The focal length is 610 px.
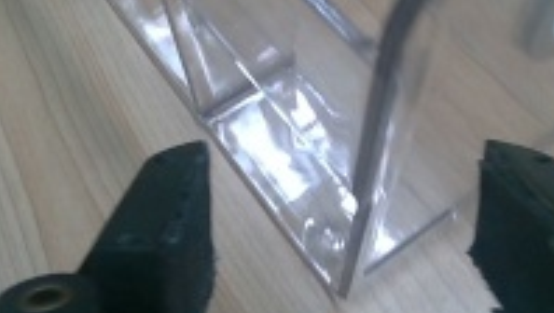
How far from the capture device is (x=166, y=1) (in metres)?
0.241

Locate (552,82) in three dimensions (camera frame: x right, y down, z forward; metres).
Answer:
(0.100, -0.027, 0.216)

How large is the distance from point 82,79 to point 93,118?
0.018 meters

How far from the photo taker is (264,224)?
0.644 ft

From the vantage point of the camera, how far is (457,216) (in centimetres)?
19.4

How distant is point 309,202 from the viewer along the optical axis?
199mm

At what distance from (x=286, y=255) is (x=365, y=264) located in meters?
0.024

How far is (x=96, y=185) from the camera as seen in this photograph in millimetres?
205

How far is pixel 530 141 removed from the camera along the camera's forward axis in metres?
0.206

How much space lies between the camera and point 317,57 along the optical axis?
224 millimetres

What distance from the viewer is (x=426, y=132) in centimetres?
20.8

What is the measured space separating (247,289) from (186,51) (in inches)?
3.70

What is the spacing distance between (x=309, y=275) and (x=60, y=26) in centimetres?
13.7

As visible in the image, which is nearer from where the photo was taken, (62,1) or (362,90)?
(362,90)

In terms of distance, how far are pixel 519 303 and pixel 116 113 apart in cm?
16.7

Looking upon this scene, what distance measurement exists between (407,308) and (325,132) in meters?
0.065

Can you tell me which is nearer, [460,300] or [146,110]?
[460,300]

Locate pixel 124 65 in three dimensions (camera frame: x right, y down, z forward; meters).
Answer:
(-0.057, -0.034, 0.227)

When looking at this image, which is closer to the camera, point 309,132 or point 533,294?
point 533,294

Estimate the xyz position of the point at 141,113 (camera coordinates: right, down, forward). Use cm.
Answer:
(-4.8, -1.5, 21.8)

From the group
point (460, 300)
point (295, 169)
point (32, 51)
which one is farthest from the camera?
point (32, 51)

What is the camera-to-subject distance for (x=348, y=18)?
0.233 metres

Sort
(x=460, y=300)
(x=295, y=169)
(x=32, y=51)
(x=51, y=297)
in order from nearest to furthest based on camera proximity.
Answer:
(x=51, y=297), (x=460, y=300), (x=295, y=169), (x=32, y=51)
